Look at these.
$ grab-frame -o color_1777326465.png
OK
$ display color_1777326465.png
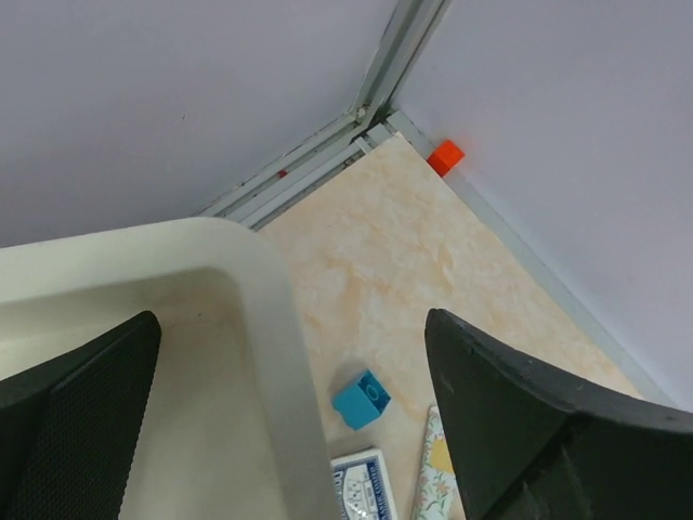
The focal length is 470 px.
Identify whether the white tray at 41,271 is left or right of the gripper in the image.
Left.
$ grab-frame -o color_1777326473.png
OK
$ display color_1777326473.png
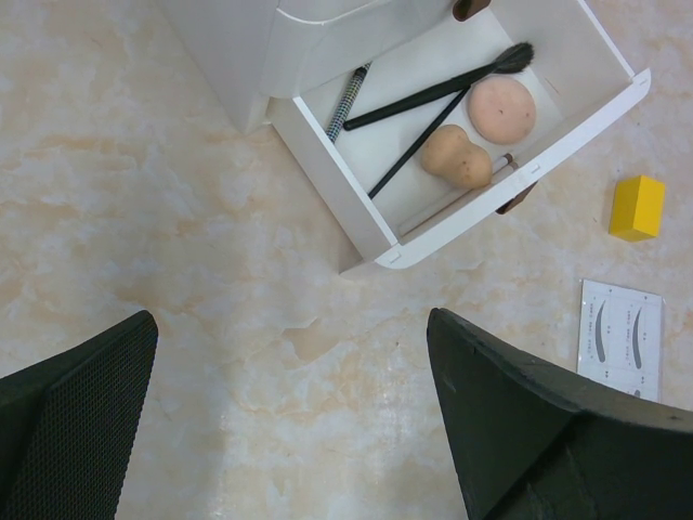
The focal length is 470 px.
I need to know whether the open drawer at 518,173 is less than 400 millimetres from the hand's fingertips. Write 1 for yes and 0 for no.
1
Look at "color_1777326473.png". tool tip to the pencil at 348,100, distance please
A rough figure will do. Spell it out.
Two hundred sixty-three millimetres.
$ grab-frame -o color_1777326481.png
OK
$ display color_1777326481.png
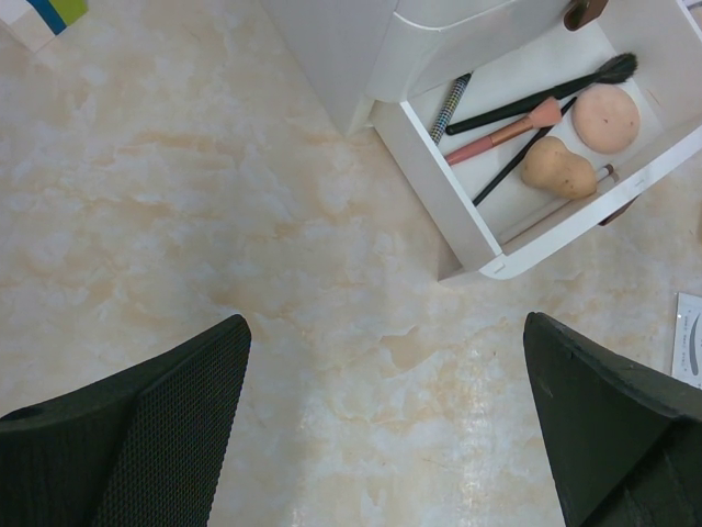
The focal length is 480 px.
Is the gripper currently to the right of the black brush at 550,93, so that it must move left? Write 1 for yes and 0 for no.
0
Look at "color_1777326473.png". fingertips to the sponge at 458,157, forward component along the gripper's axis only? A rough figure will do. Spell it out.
One hundred ninety-three millimetres.
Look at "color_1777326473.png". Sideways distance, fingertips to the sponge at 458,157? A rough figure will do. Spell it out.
Right: one hundred twenty-one millimetres.
